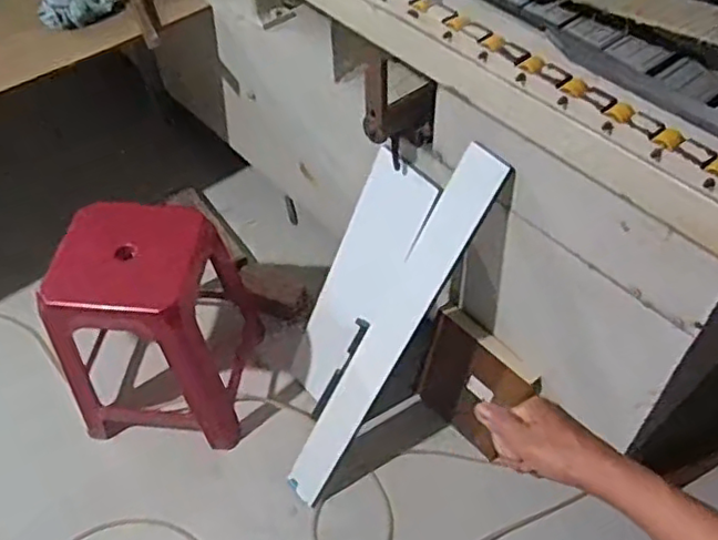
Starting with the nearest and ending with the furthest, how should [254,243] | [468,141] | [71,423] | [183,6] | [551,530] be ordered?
1. [468,141]
2. [551,530]
3. [71,423]
4. [183,6]
5. [254,243]

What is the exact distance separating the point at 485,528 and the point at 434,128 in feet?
2.456

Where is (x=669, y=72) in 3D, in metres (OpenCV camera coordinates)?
(0.362, -0.230, 0.793)

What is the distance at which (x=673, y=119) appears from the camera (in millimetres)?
775

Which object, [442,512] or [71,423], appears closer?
[442,512]

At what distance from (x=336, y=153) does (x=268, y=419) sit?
0.581 metres

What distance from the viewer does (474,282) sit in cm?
126.1

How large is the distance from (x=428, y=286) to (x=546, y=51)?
1.609ft

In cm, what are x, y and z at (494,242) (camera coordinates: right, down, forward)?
(23.2, -4.7, 116.7)

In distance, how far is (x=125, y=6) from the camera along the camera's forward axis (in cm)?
144.4

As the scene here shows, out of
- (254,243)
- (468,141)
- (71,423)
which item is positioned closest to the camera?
(468,141)

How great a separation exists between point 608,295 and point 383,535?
654mm

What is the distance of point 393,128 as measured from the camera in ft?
3.889

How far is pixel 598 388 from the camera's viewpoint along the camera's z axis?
1137mm

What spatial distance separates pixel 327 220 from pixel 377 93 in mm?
661

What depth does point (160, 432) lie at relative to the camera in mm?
1457

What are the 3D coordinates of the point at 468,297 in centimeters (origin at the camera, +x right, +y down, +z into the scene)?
(20.8, 5.3, 129.8)

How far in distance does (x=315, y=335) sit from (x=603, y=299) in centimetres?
66.1

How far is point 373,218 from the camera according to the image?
1.317 m

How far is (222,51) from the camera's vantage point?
156.1cm

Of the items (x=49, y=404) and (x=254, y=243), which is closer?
(x=49, y=404)

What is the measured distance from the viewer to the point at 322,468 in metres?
1.383
